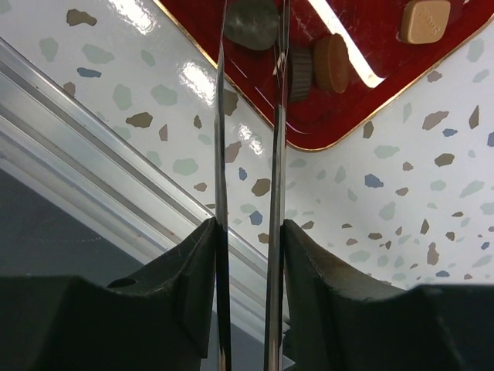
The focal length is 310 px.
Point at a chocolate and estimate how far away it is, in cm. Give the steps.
Pixel: (332, 62)
Edges: (331, 35), (331, 91)
Apparent size = 91 - 35 = 56 px
Actual size ≈ 3.4 cm
Distance from the camera = focal length × actual size / apparent size = 310 × 3.4 / 56 = 18.8 cm
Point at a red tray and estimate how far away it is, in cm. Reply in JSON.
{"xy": [319, 120], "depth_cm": 23.2}
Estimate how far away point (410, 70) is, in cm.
20.7
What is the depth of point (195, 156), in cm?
24.7
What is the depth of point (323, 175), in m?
0.258
